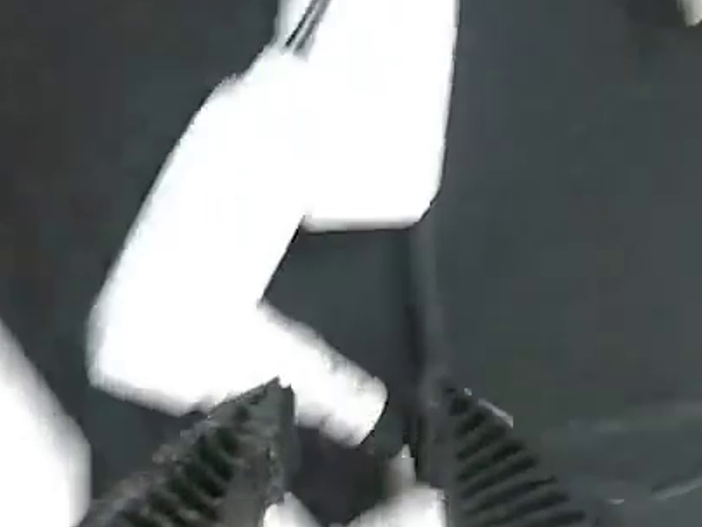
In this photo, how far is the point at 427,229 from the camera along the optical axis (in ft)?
0.650

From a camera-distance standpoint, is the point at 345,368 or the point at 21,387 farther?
the point at 345,368

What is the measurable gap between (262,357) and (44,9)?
0.240ft

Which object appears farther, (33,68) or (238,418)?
(33,68)

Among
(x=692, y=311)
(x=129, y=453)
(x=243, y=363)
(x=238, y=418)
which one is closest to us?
(x=238, y=418)

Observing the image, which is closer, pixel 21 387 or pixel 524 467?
pixel 524 467

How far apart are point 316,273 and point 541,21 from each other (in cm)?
8.7

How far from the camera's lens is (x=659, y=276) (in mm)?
253

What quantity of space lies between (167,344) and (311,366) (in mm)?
35

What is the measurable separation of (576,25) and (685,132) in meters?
0.059

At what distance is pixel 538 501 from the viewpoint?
0.098 m

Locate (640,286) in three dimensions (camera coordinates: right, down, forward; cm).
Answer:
(9.1, 0.7, 24.9)

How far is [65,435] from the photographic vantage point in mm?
158

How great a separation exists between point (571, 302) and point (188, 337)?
0.137 metres

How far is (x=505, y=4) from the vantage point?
0.196 m

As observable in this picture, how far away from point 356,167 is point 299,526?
79mm

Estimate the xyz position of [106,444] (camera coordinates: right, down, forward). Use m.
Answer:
(-0.051, 0.038, 0.164)

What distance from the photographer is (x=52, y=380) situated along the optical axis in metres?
0.155

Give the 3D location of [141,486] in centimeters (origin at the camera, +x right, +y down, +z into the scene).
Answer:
(-2.7, 2.9, 10.1)

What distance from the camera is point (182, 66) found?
15.6 centimetres

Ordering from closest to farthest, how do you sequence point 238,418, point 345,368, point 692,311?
point 238,418 < point 345,368 < point 692,311

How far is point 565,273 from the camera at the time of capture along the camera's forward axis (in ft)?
0.751

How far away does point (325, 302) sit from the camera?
186mm
